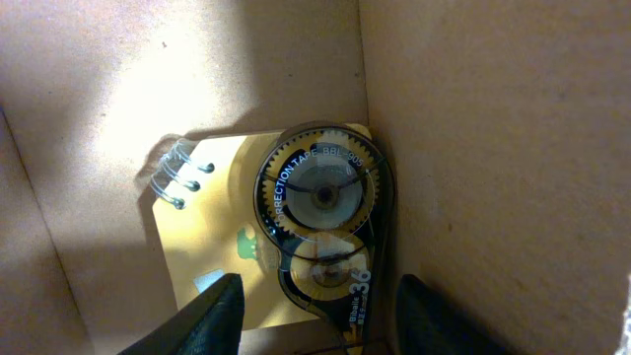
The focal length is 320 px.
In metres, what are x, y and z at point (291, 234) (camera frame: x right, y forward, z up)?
(-0.009, 0.107, -0.019)

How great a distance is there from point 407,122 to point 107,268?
130mm

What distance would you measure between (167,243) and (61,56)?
0.242 feet

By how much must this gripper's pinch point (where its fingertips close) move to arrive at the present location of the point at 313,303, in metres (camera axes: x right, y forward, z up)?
(-0.001, 0.019, -0.011)

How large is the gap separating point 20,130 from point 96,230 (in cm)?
4.4

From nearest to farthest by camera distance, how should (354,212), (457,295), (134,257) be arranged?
(457,295), (354,212), (134,257)

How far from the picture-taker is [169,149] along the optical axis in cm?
11.9

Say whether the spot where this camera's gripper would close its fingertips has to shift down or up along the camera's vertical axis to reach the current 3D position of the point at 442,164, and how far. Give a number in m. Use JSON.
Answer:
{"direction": "up", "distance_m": 0.037}

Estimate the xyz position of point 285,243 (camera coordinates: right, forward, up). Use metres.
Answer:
(-0.011, 0.108, -0.022)

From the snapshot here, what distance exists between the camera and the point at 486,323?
2.42 inches

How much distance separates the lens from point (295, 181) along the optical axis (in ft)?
0.342

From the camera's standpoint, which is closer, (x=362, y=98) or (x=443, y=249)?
(x=443, y=249)

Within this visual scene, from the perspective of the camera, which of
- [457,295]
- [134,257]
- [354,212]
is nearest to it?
[457,295]

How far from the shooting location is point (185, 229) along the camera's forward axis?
0.374ft

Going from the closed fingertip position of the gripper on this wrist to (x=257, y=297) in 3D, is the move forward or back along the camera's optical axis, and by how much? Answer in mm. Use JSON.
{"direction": "forward", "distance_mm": 30}

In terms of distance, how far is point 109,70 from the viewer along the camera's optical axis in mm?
112

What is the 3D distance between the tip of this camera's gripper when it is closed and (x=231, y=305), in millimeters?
25

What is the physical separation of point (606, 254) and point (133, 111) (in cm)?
13.3

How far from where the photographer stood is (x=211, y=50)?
4.50 inches

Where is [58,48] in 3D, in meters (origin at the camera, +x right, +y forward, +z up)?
(-0.089, 0.108, 0.044)

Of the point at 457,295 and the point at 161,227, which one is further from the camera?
the point at 161,227

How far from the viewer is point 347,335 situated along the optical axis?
4.73 inches

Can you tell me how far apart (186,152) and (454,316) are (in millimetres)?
95

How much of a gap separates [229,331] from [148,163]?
0.072 meters

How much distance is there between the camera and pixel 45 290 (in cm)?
12.0

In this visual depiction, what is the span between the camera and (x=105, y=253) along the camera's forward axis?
0.420 ft
